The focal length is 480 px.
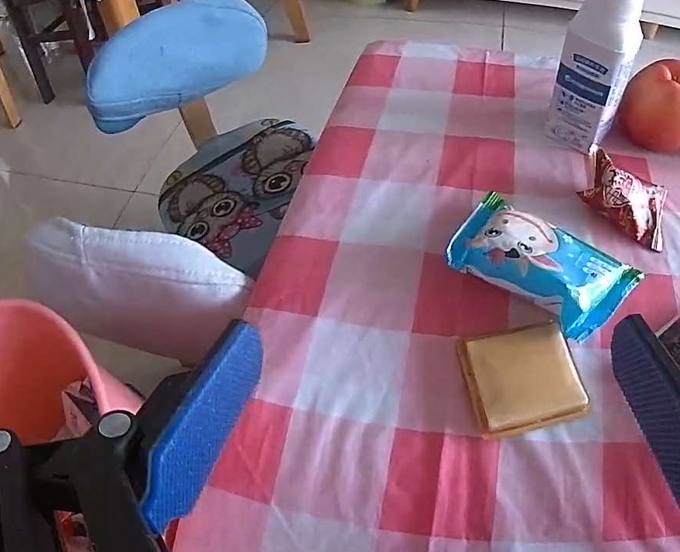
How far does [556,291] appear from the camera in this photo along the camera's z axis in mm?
232

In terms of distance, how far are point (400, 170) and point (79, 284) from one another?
26.7 centimetres

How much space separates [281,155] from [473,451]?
50.3 centimetres

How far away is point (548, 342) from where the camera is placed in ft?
0.80

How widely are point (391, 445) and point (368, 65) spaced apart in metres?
0.34

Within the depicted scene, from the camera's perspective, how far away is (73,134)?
1.20 m

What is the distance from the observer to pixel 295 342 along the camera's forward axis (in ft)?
0.91

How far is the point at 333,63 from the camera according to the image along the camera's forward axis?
1201mm

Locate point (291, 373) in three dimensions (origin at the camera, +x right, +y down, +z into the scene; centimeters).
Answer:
(-2.9, 5.5, 26.8)

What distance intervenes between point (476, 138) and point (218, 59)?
1.271ft

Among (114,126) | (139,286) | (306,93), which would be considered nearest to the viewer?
(139,286)

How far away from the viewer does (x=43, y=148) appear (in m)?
1.20

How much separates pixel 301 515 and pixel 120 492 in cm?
18.2

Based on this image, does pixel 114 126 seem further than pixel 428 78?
Yes

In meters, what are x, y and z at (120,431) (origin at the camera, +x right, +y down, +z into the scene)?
(-0.041, 0.030, 0.079)

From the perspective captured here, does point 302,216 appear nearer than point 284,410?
No

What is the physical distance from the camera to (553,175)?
12.47 inches

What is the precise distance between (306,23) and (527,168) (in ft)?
3.72

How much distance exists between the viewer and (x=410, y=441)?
23.7 cm

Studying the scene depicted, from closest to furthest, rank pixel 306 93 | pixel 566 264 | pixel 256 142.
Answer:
pixel 566 264 → pixel 256 142 → pixel 306 93

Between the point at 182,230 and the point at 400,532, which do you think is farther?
the point at 182,230

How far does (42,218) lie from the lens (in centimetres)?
104.1

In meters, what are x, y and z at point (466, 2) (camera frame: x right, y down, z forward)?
(0.379, -0.864, 1.294)
